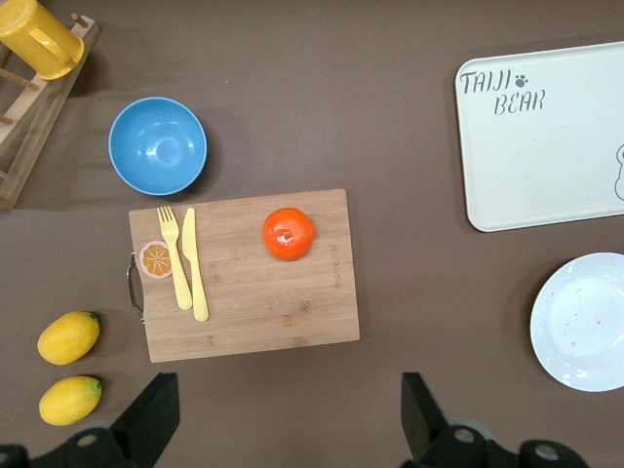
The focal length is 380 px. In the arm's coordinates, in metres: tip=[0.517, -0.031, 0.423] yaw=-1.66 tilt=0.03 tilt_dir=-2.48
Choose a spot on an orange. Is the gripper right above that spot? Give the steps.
Orange: pixel (289, 231)
Going straight down, the gripper lands at: (302, 253)
Offset right in the image: about -0.018 m
Offset up in the image: about 0.033 m
Image right, in the arm's axes = (cos(yaw), sin(yaw)) = (cos(-1.66), sin(-1.66)) = (-0.089, -0.996)
Image up, in the arm's axes = (-sin(yaw), cos(yaw)) = (0.996, -0.089)
Move = offset right * image right + offset up * image up = -0.018 * (-0.089, -0.996) + 0.033 * (0.996, -0.089) = (0.034, 0.015) m
New position = tip + move = (0.517, -0.031) + (0.034, 0.015) = (0.551, -0.016) m
Distance to move = sqrt(0.034^2 + 0.015^2) = 0.037 m
Lined up (within 0.02 m)? 0.037 >= 0.02, so no
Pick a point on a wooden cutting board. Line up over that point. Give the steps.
Wooden cutting board: pixel (269, 302)
Going straight down, the gripper lands at: (302, 253)
Offset right in the image: about -0.054 m
Offset up in the image: about -0.081 m
Image right, in the arm's axes = (cos(yaw), sin(yaw)) = (cos(-1.66), sin(-1.66)) = (-0.089, -0.996)
Image up, in the arm's axes = (-sin(yaw), cos(yaw)) = (0.996, -0.089)
Move = offset right * image right + offset up * image up = -0.054 * (-0.089, -0.996) + (-0.081) * (0.996, -0.089) = (-0.076, 0.061) m
New position = tip + move = (0.517, -0.031) + (-0.076, 0.061) = (0.441, 0.030) m
Distance to move = sqrt((-0.076)^2 + 0.061^2) = 0.097 m
Lined up to begin with (within 0.02 m)? 0.097 >= 0.02, so no
